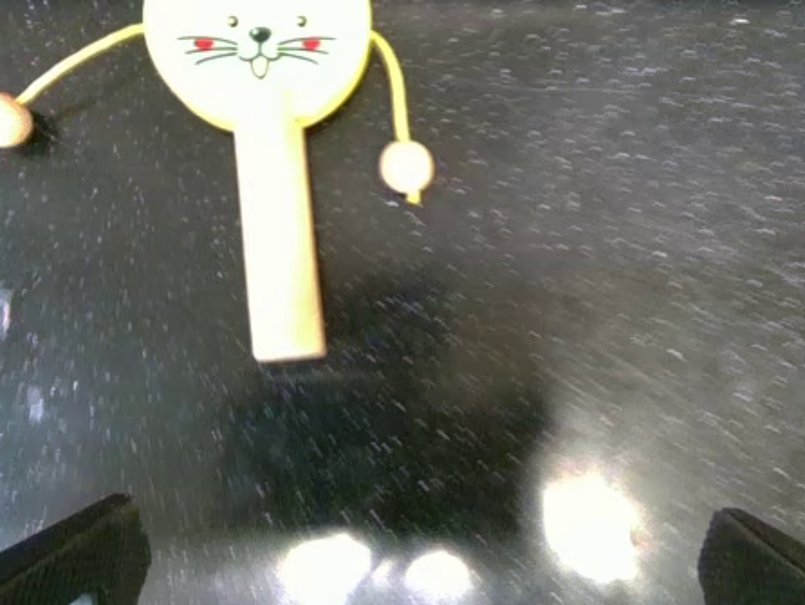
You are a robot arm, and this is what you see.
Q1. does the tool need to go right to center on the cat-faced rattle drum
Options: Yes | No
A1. No

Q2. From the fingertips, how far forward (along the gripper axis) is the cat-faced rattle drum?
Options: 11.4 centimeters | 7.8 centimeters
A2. 7.8 centimeters

